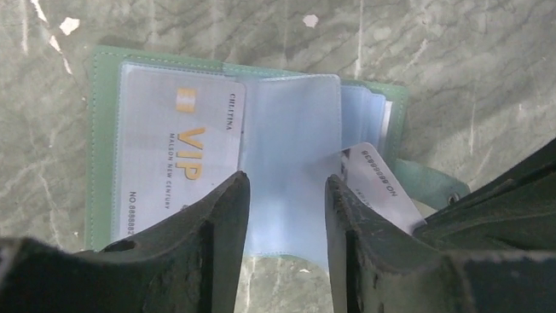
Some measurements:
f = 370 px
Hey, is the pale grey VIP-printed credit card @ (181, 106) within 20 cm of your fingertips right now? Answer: Yes.
